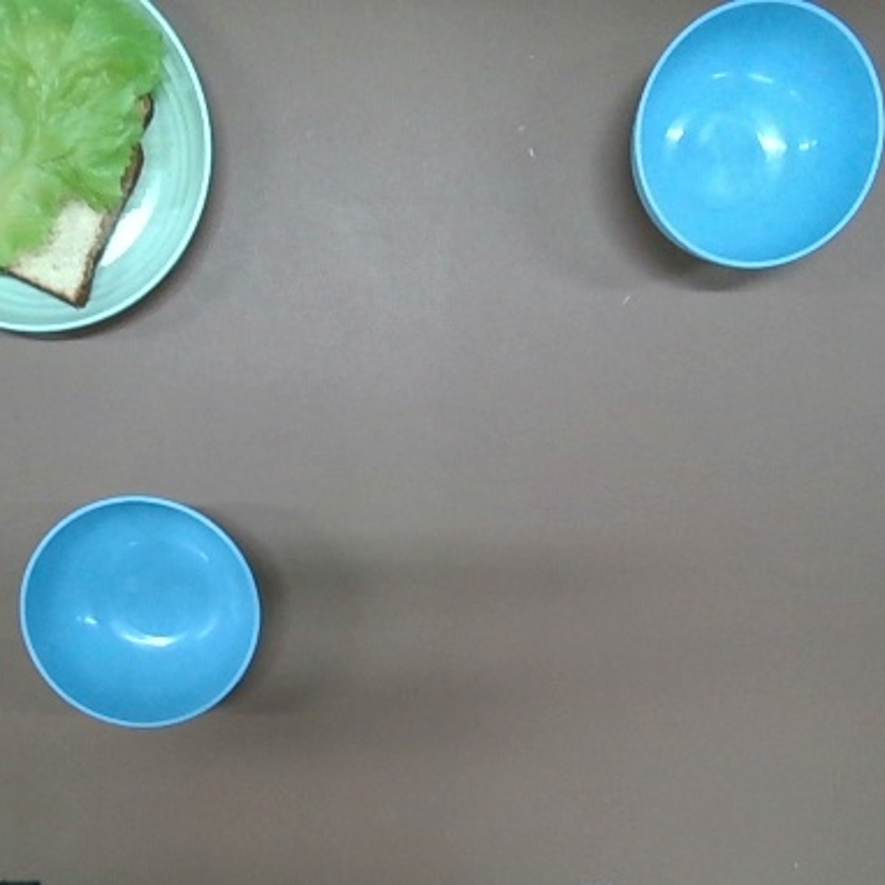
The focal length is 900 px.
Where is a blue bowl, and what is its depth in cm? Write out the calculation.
Location: (758, 137)
Endpoints: (633, 134), (883, 134)
Size in pixels = 883 - 633 = 250 px
Actual size ≈ 13.0 cm
Depth = focal length * actual size / size in pixels = 900 * 13.0 / 250 = 46.8 cm
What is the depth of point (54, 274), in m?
0.496
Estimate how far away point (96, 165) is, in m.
0.475
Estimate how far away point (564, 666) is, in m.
0.577
